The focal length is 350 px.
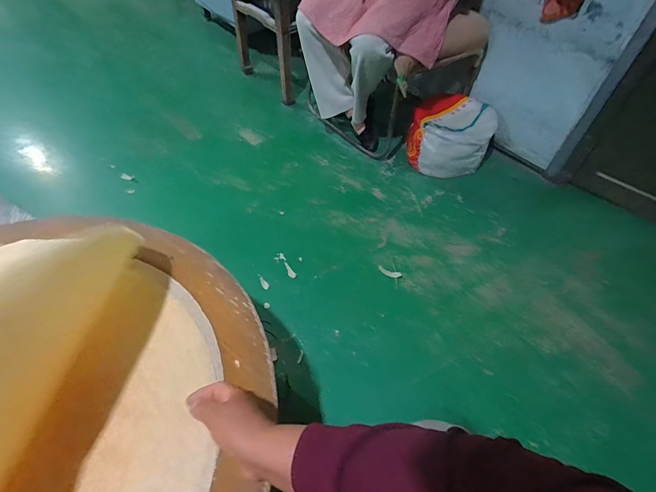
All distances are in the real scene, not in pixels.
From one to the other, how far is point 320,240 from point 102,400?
730 mm

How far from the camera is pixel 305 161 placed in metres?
1.34

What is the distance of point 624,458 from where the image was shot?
0.75m

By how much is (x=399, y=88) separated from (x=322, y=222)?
51.9 centimetres

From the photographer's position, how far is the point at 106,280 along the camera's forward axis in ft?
1.79

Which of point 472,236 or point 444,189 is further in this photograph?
point 444,189

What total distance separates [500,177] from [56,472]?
1.51 meters

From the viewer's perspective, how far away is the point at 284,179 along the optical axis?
4.186ft

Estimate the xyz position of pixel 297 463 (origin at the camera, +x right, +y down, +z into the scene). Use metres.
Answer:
(-0.028, 0.200, 0.324)

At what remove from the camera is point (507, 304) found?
995mm

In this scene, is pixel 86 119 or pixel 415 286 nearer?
pixel 415 286

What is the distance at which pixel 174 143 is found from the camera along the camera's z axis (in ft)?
4.30

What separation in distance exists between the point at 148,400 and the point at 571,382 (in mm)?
907

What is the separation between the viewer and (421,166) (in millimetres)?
1372

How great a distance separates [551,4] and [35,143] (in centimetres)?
188.8

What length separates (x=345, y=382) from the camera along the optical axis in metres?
0.84

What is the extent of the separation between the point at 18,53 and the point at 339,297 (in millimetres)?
2395

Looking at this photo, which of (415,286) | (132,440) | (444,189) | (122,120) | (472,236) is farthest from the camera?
(122,120)

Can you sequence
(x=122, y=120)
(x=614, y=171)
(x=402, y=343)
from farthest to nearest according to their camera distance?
(x=614, y=171) > (x=122, y=120) > (x=402, y=343)

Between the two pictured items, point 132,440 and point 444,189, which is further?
point 444,189

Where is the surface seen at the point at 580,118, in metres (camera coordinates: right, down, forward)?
(0.849, -0.429, 1.172)

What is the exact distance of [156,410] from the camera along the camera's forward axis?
0.47 m

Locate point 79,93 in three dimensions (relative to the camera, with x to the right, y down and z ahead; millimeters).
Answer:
(-1117, -687, 1593)
